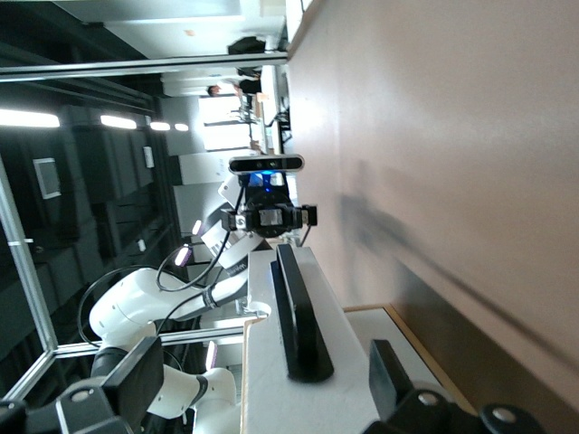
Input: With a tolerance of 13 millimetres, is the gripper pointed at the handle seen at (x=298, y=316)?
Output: No.
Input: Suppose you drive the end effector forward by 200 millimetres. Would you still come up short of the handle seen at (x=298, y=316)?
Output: No.
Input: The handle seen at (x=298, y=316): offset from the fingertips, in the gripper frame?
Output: 17 millimetres to the right; 26 millimetres down; 97 millimetres forward.
